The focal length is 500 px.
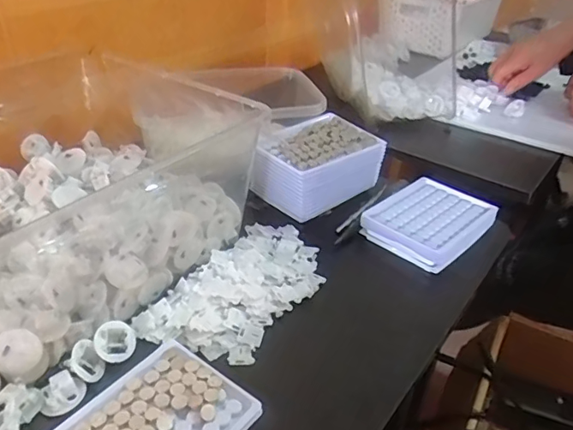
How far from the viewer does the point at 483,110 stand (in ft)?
2.770

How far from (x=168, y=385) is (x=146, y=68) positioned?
1.095 ft

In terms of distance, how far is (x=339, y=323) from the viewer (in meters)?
0.455

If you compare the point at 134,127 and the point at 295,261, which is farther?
the point at 134,127

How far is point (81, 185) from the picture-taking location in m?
0.491

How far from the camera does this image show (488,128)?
0.807 metres

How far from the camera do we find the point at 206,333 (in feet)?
1.370

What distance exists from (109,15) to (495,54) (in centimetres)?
89.9

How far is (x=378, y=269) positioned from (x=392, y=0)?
2.515 feet

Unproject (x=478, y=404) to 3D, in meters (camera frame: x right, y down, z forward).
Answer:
(0.221, 0.219, 0.576)

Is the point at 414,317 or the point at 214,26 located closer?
the point at 414,317

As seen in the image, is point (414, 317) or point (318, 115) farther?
point (318, 115)

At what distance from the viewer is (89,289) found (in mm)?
419

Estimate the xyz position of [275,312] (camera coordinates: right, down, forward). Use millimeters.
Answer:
(-10, 87, 446)

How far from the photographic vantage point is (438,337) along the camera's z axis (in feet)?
1.446

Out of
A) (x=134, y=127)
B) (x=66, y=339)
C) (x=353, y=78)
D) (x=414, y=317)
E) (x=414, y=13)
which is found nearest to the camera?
(x=66, y=339)

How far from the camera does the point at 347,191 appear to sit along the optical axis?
1.954ft

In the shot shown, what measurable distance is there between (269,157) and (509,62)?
27.52 inches

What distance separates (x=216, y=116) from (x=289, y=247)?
155 mm

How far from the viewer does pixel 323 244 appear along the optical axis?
53.4cm

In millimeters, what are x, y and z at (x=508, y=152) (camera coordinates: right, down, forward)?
(337, -94, 763)

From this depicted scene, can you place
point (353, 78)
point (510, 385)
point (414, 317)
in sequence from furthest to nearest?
point (353, 78), point (510, 385), point (414, 317)

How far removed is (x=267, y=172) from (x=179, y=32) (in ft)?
1.026
